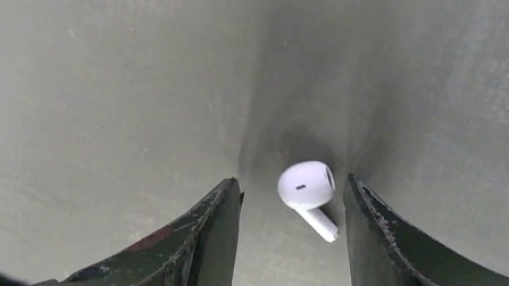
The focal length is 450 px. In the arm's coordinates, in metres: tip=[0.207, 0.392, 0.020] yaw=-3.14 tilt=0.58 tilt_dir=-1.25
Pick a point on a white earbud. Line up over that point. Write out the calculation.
White earbud: pixel (306, 186)
Going straight down, the gripper lands at: (293, 187)
Offset right in the image ≈ 0.005 m
Offset up in the image ≈ 0.004 m
Image right, in the arm's axes = (cos(yaw), sin(yaw)) = (cos(-3.14), sin(-3.14)) = (-1.000, -0.002)
Image up, in the arm's axes = (-sin(yaw), cos(yaw)) = (0.002, -1.000)
Move = offset right × image right + offset up × image up = 0.005 × (-1.000, -0.002) + 0.004 × (0.002, -1.000) = (-0.005, -0.004) m
Target = tip + move = (0.207, 0.392) + (-0.005, -0.004) = (0.202, 0.388) m
Length of the move = √((-0.005)² + (-0.004)²) = 0.006 m
Lined up before moving (within 0.02 m)? 0.006 < 0.02, so yes
